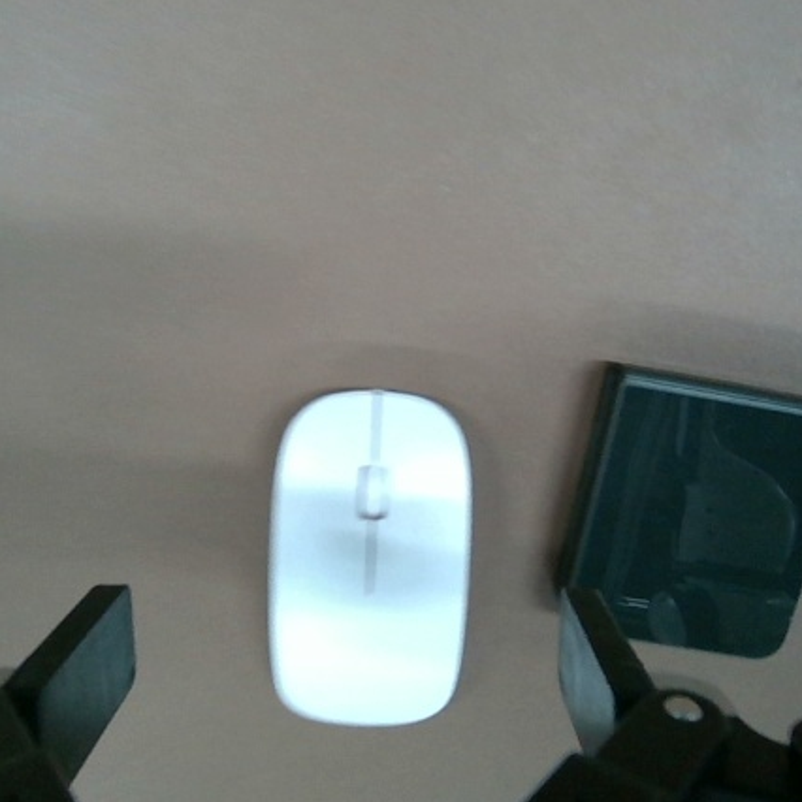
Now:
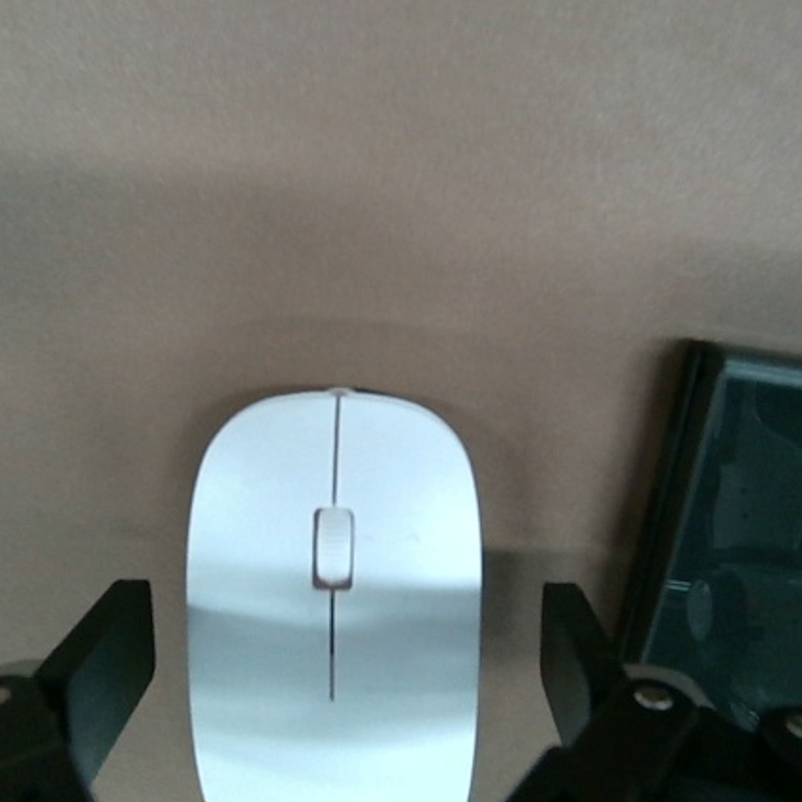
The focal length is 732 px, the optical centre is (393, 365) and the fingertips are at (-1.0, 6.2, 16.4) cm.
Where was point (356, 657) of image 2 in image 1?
[384, 566]
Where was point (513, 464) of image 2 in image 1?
[490, 443]
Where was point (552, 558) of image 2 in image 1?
[515, 508]
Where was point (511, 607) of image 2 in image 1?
[488, 540]
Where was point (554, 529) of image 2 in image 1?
[517, 488]
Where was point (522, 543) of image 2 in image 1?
[495, 496]
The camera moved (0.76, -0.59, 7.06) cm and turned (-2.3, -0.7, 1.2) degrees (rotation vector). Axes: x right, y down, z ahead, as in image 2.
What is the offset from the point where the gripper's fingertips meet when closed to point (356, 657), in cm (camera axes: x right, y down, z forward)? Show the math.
In image 1: (384, 566)
Lens distortion: small
Corrected for the turn = (384, 566) rotated by (2.3, 0.7, -1.2) degrees = (397, 535)
Shift in y = 535 - 657 = -122 px
Pixels from centre = 535 - 365 = 170 px
Depth = (focal length * move down - pixels from centre * move ahead) / shift = (732 * (-0.59) - 170 * 7.06) / (-122) = (-431.88 - 1200.2) / (-122) = -1632.08 / (-122) = 13.4 cm
Right of the camera = (x - centre x) * depth / focal length = (356 - 393) * 13.4 / 732 = -0.7 cm
Down from the camera = (y - centre y) * depth / focal length = (657 - 365) * 13.4 / 732 = 5.3 cm
Offset = (right, down, depth) - fingertips = (-0.7, 5.3, 13.4) - (-1.0, 6.2, 16.4) = (0.3, -0.9, -3.0) cm
Between the fingers? maybe
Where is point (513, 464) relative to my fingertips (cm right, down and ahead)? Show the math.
In image 1: (490, 443)
Lens distortion: small
Corrected for the turn = (490, 443) rotated by (2.3, 0.7, -1.2) degrees = (500, 411)
Shift in y = 411 - 464 = -53 px
Pixels from centre = 411 - 365 = 46 px
Depth = (focal length * move down - pixels from centre * move ahead) / shift = (732 * (-0.59) - 46 * 7.06) / (-53) = (-431.88 - 324.76) / (-53) = -756.64 / (-53) = 14.3 cm
Right of the camera = (x - centre x) * depth / focal length = (513 - 393) * 14.3 / 732 = 2.3 cm
Down from the camera = (y - centre y) * depth / focal length = (464 - 365) * 14.3 / 732 = 1.9 cm
Offset = (right, down, depth) - fingertips = (2.3, 1.9, 14.3) - (-1.0, 6.2, 16.4) = (3.3, -4.3, -2.1) cm
Between the fingers? no
